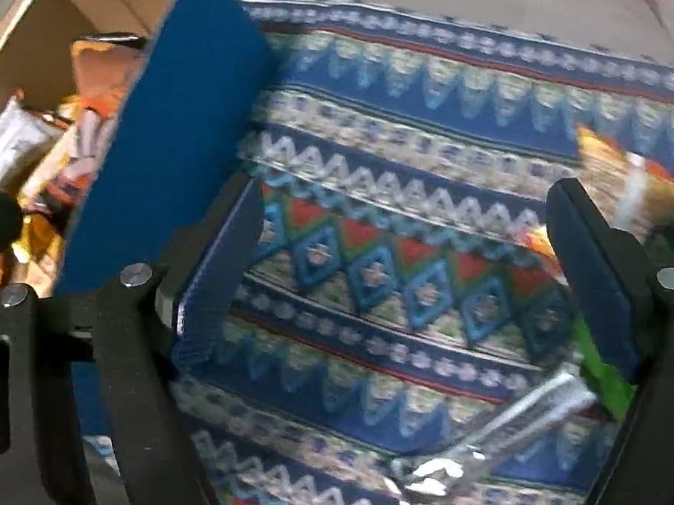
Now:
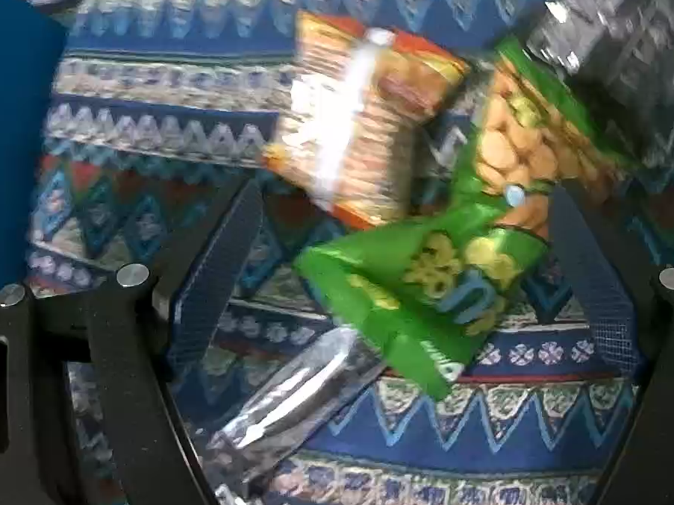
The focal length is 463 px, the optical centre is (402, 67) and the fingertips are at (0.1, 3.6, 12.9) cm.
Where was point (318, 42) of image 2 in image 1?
[604, 158]
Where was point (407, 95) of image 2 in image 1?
[657, 210]
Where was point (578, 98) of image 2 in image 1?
out of view
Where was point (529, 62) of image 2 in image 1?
out of view
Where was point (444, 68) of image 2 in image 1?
out of view
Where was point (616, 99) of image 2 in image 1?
out of view
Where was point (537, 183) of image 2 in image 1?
out of view
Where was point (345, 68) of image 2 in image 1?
[626, 184]
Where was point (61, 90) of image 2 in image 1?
[282, 122]
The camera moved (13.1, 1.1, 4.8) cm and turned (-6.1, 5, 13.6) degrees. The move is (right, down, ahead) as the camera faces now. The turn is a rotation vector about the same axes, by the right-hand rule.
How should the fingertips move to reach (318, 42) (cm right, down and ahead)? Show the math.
In image 1: (604, 158)
Lens distortion: too large to triangulate
Depth by eye ~ 19.7 cm
Right of the camera = (x - centre x) * depth / focal length = (318 - 402) * 19.7 / 463 = -3.6 cm
Down from the camera = (y - centre y) * depth / focal length = (42 - 67) * 19.7 / 463 = -1.1 cm
From the fingertips = (right, down, depth) - fingertips = (-3.6, -1.1, 19.7) - (0.1, 3.6, 12.9) = (-3.7, -4.7, 6.8) cm
Between the fingers? no
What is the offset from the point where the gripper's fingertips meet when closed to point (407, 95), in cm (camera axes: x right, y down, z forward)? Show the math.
In image 1: (657, 210)
Lens distortion: too large to triangulate
Depth by eye ~ 18.9 cm
Right of the camera = (x - centre x) * depth / focal length = (407 - 402) * 18.9 / 463 = 0.2 cm
Down from the camera = (y - centre y) * depth / focal length = (95 - 67) * 18.9 / 463 = 1.1 cm
From the fingertips = (right, down, depth) - fingertips = (0.2, 1.1, 18.9) - (0.1, 3.6, 12.9) = (0.1, -2.5, 6.0) cm
Between the fingers? no
